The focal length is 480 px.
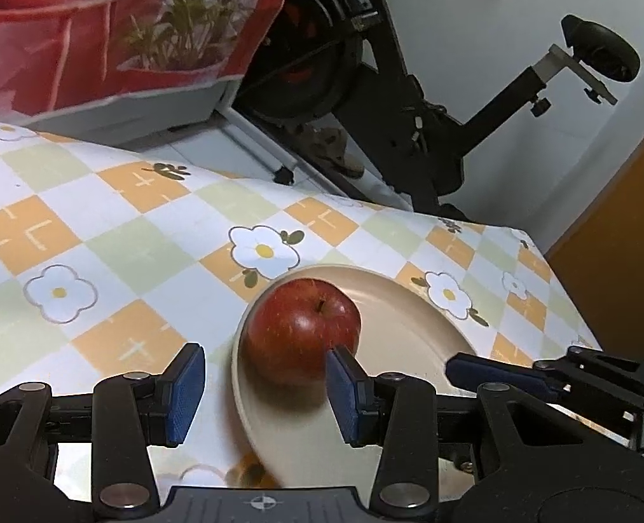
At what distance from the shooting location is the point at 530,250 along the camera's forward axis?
59.9 cm

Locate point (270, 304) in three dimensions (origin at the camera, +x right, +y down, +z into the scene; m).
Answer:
(-0.027, 0.022, 0.245)

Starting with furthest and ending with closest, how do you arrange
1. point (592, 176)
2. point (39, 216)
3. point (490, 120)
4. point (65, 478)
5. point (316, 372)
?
point (592, 176) > point (490, 120) > point (39, 216) > point (316, 372) > point (65, 478)

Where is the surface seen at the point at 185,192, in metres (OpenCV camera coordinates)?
(-0.107, -0.054, 0.358)

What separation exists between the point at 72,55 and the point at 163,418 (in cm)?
84.7

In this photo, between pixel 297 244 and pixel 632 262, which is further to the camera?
pixel 632 262

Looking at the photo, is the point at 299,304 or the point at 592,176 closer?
the point at 299,304

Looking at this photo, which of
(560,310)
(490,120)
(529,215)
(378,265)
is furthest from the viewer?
(529,215)

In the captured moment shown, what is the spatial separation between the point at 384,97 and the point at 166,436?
1206mm

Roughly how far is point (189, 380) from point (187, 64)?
105.5cm

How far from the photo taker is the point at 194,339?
10.67 inches

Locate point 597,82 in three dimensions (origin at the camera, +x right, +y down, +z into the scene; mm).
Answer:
(652, -398, 905)

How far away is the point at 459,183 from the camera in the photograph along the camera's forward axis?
121.7 centimetres

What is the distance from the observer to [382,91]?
119.1 centimetres

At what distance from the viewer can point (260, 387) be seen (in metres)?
0.258

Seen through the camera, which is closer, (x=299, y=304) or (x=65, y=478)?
(x=65, y=478)

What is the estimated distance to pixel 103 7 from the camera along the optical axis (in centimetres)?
69.1

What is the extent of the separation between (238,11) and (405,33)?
0.585 meters

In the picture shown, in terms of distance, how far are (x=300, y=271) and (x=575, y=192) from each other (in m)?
1.255

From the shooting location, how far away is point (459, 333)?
1.146 ft

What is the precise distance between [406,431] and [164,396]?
55 millimetres

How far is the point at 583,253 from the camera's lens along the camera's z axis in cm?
80.0

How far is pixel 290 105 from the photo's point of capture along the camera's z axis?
132.7 cm
